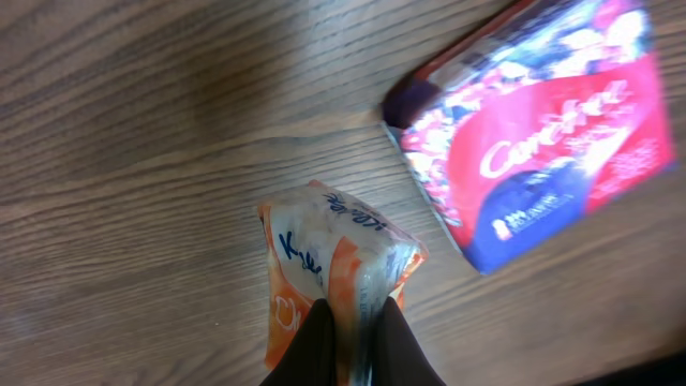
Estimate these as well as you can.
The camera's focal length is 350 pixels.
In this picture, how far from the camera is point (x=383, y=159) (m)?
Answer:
I'd estimate 0.230 meters.
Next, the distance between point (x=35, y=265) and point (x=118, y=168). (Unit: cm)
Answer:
It comes to 9.3 centimeters.
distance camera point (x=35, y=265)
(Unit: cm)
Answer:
Close to 22.4 centimeters.
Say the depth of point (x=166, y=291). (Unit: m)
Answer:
About 0.249 meters from the camera.
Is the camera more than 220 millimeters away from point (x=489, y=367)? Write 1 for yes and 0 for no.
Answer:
1
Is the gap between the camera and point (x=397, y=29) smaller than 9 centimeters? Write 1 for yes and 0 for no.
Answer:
0
